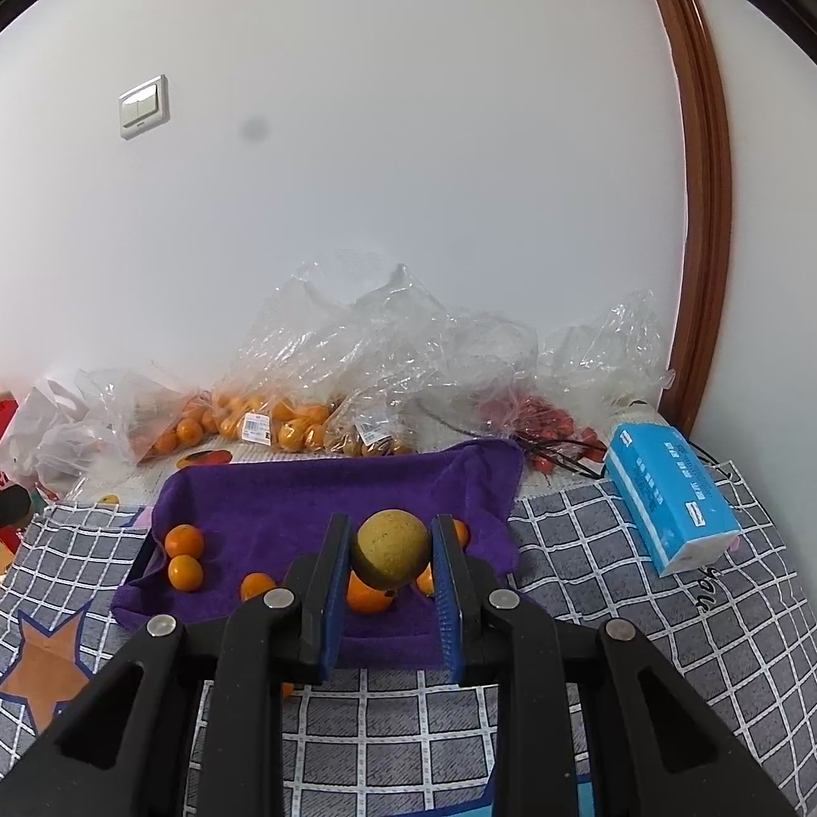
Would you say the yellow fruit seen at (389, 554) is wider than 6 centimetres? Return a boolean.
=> False
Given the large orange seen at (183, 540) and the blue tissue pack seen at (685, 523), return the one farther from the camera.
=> The large orange.
